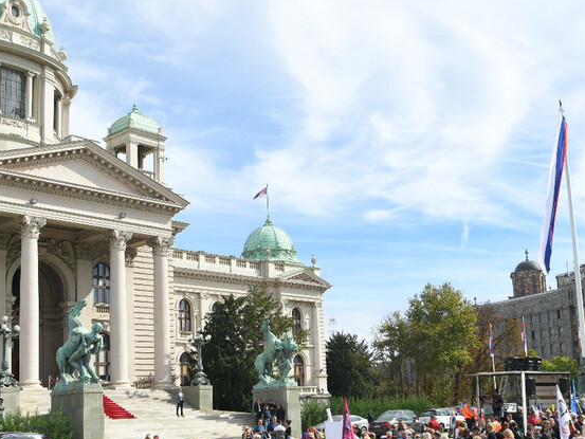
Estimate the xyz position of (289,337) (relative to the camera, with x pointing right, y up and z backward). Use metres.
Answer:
(-0.12, -5.36, -39.44)

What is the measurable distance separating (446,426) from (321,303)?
38.1 m

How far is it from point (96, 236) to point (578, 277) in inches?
1205

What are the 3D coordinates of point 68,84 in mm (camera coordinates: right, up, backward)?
(-15251, 9269, -62225)

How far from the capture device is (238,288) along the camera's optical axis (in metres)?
68.3

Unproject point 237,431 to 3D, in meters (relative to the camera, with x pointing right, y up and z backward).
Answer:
(-2.43, -9.51, -39.36)

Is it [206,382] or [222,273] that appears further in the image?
[222,273]

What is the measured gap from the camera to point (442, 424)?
110ft

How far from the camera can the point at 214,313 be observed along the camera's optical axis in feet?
187

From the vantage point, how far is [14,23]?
189ft

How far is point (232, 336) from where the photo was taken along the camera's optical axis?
54.3 meters

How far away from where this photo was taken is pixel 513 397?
42.7 meters

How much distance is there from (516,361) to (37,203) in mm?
25134

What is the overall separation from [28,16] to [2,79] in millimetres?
5233

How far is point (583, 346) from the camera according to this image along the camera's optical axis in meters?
25.8

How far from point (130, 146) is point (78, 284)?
36.9 ft

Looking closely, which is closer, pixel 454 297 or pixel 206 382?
pixel 206 382

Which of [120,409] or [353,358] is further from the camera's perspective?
[353,358]

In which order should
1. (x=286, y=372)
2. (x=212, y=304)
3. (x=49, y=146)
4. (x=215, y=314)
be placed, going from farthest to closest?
(x=212, y=304) > (x=215, y=314) > (x=49, y=146) > (x=286, y=372)

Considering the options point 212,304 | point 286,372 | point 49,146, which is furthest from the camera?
point 212,304

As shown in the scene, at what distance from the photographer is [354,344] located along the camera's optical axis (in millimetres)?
70280

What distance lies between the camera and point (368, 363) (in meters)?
69.7

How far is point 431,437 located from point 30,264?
105 ft
